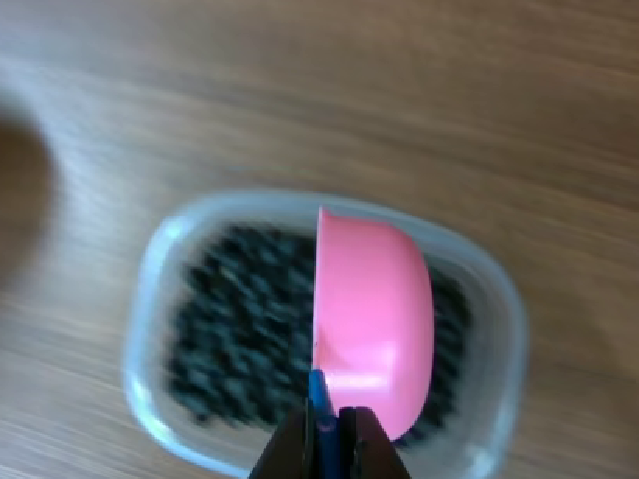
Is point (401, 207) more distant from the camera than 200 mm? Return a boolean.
true
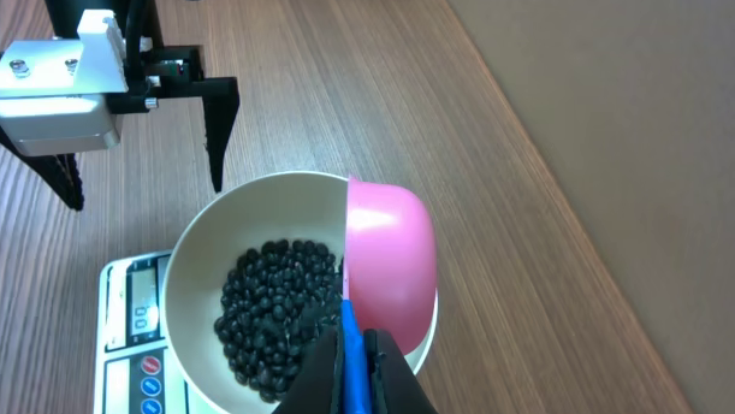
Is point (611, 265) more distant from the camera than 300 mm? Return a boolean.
true
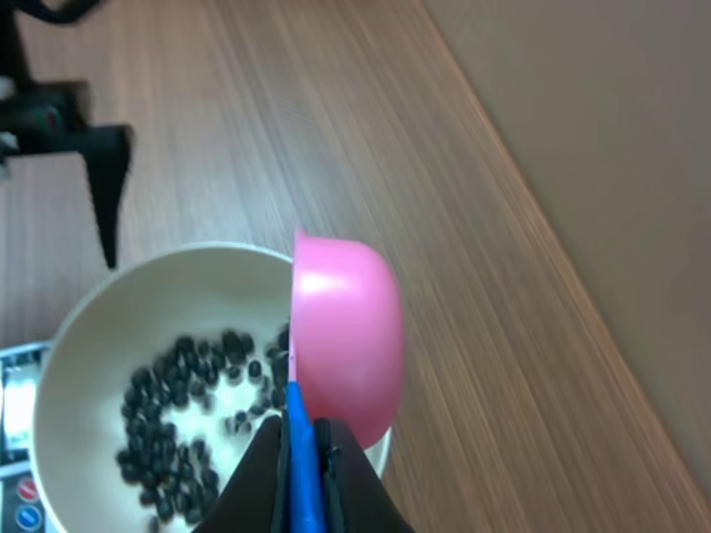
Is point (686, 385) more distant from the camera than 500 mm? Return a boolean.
false
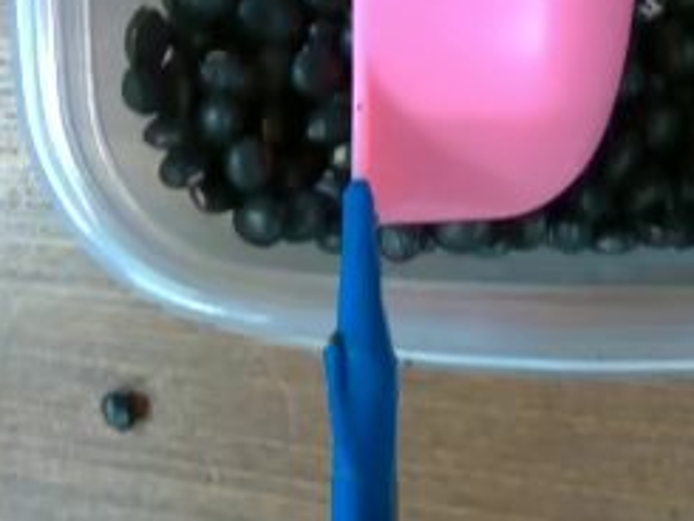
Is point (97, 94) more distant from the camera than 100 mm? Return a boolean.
true
